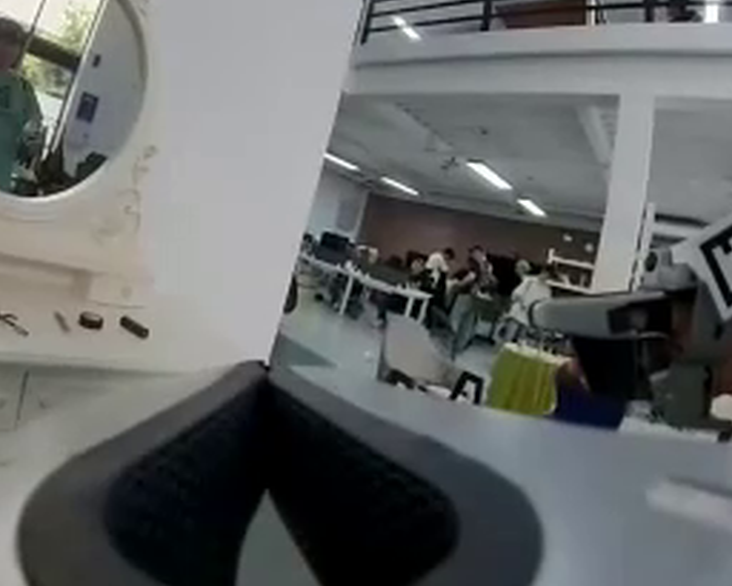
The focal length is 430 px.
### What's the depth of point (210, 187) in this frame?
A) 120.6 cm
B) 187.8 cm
A) 120.6 cm

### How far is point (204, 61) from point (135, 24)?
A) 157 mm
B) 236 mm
B) 236 mm

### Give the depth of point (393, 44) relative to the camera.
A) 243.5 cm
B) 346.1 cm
B) 346.1 cm

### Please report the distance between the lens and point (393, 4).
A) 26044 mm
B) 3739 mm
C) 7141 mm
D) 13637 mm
B) 3739 mm

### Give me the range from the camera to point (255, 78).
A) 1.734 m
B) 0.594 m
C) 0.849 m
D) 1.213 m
D) 1.213 m

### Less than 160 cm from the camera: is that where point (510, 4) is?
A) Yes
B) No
B) No

